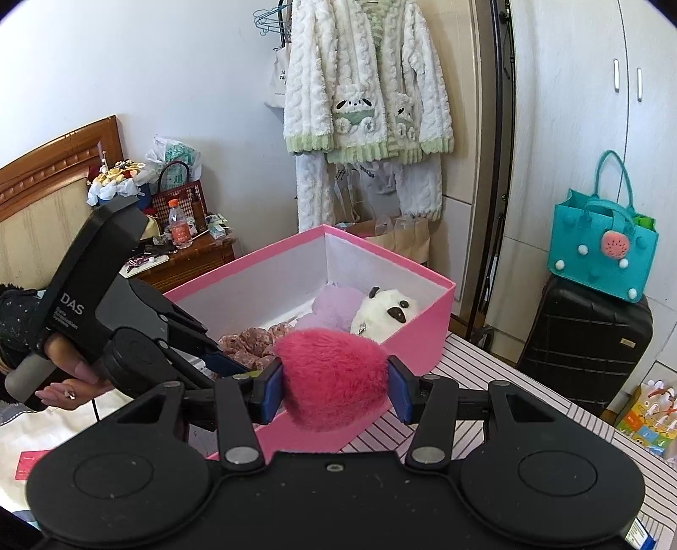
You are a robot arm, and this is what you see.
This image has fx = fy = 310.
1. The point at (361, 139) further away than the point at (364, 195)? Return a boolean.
False
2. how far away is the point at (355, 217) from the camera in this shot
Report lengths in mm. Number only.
1512
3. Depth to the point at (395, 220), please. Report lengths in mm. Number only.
1145
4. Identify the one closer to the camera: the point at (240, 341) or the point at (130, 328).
point at (130, 328)
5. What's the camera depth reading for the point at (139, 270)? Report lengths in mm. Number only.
882
